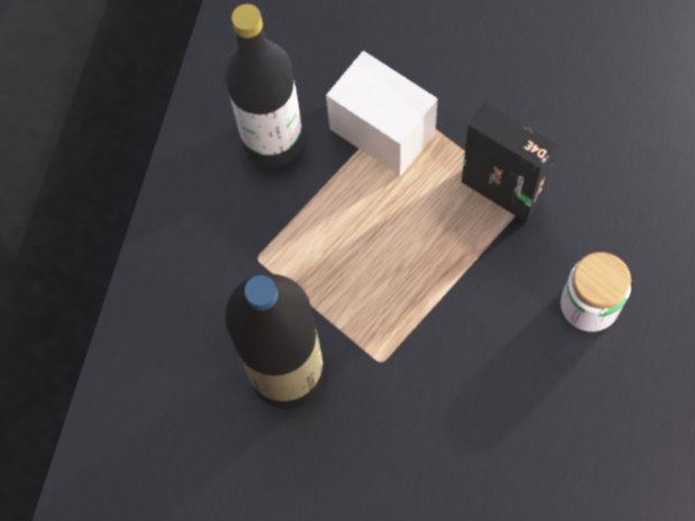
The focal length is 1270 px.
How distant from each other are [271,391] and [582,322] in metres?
0.368

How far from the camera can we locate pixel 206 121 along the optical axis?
160.7 centimetres

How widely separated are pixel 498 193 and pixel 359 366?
0.871 feet

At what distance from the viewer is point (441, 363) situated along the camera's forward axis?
58.67 inches

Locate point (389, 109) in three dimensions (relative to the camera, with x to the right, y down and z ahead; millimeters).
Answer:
(49, -178, 1497)

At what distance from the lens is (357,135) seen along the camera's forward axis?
1549mm

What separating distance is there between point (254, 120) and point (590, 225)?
42.6 cm

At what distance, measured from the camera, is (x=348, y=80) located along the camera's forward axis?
1512 mm

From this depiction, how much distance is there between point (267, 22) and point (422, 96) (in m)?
0.272

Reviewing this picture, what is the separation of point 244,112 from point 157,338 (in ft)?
0.960

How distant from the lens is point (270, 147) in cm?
152.6

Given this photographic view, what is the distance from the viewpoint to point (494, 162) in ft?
4.765

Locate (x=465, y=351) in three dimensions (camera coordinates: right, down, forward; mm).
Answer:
(139, 108, 1494)

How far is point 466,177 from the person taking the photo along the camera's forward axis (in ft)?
5.053

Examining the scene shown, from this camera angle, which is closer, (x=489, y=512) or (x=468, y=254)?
(x=489, y=512)

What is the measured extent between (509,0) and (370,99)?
0.902ft

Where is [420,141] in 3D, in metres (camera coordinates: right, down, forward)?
(0.088, -0.146, 1.549)

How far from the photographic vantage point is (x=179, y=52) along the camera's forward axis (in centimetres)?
219.0

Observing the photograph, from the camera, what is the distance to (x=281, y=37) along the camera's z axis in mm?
1643
